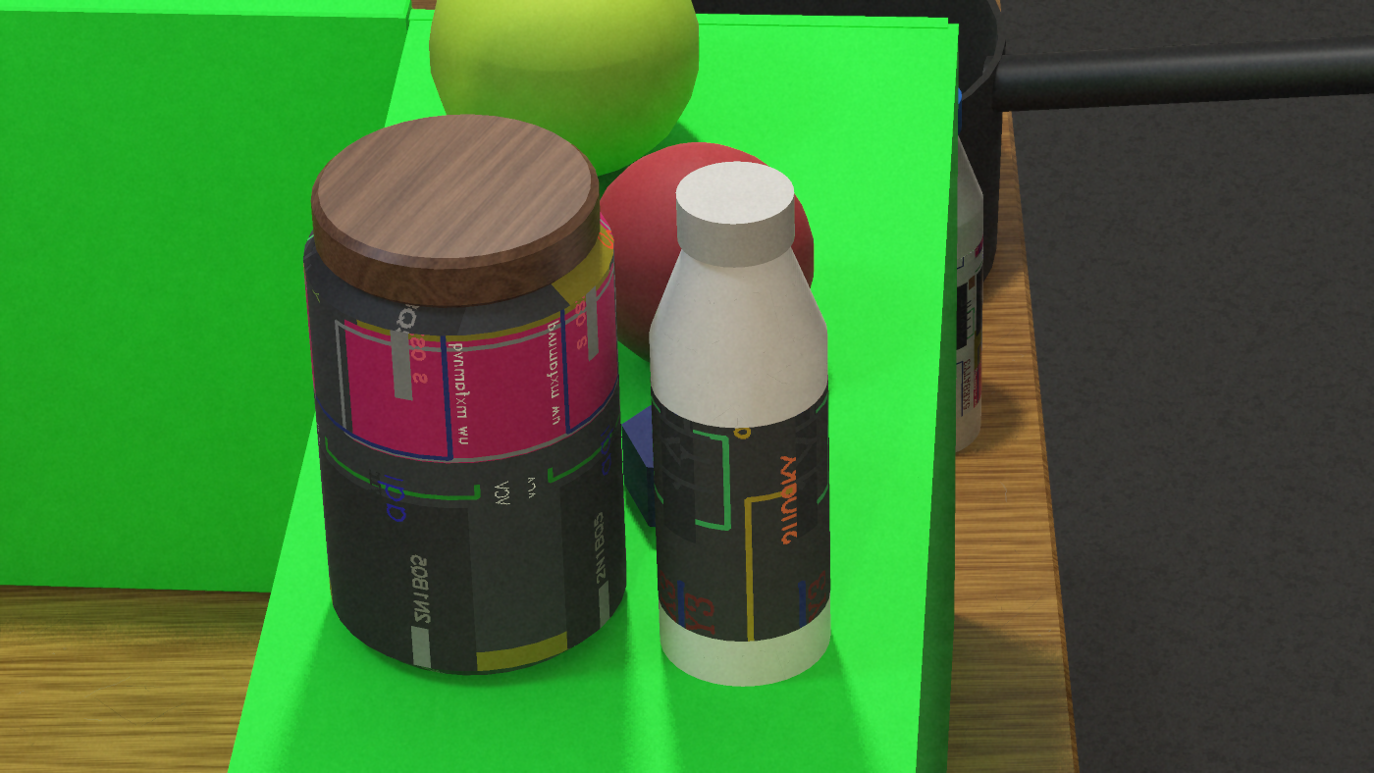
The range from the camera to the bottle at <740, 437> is 1.3 m.
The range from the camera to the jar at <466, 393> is 1.2 m.
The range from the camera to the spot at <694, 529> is 1.3 m.
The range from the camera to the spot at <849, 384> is 1.4 m.
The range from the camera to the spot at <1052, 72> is 1.8 m.
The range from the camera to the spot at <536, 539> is 1.3 m.
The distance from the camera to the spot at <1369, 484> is 2.9 m.
